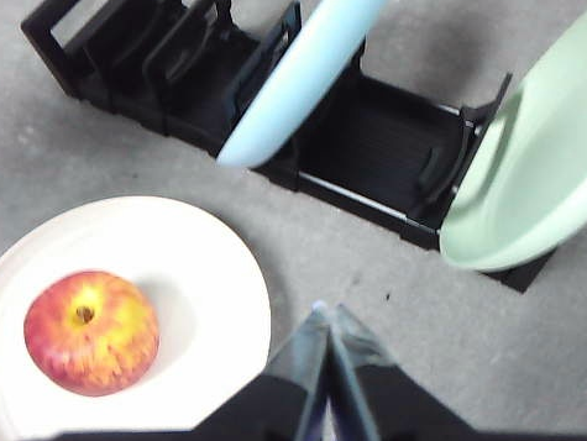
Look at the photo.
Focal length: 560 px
Report the depth value at the rack at 357,155. Roughly is fine. Tell me briefly.
=> From the viewpoint of this photo, the rack at 357,155 is 0.43 meters away.
What distance is pixel 507,143 from the camera at? Roughly is fine. Tell me briefly.
=> The camera is separated from pixel 507,143 by 0.39 meters.
How far is the apple at 92,331 from where the picture was taken? Roughly is fine. Tell me briefly.
=> In this image, the depth of the apple at 92,331 is roughly 0.31 meters.
The rack at 357,155 from the apple at 92,331, distance? Roughly is fine. Tell me briefly.
=> The apple at 92,331 lies at a distance from the rack at 357,155 of about 0.23 meters.
For the plate at 208,279 and pixel 420,25, which is farther from the camera? Tell me briefly.
=> For the plate at 208,279 versus pixel 420,25, the deeper object is pixel 420,25.
What's nearer the camera in this picture, pixel 11,426 or pixel 29,50? Tell me briefly.
=> In the depth comparison of pixel 11,426 and pixel 29,50, the closer one is pixel 11,426.
Is pixel 337,38 at a shallower depth than pixel 235,114? (yes/no)
=> Yes.
Please determine how far apart the plate at 208,279 and pixel 420,25 are. Roughly is fine. Tell me briefly.
=> The real-world distance between the plate at 208,279 and pixel 420,25 is approximately 0.29 meters.
